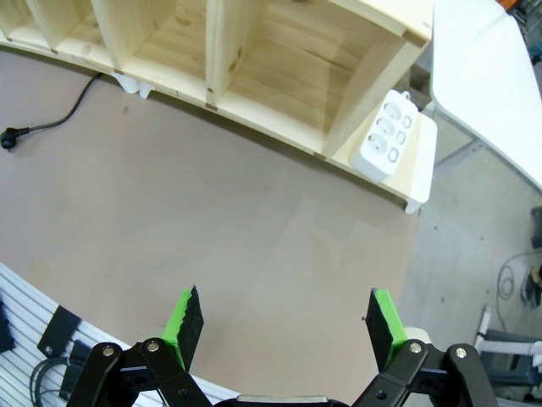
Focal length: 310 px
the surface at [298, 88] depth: 49.8 cm.
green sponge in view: False.
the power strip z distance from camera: 47.4 cm.
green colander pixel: Can't see any green colander.
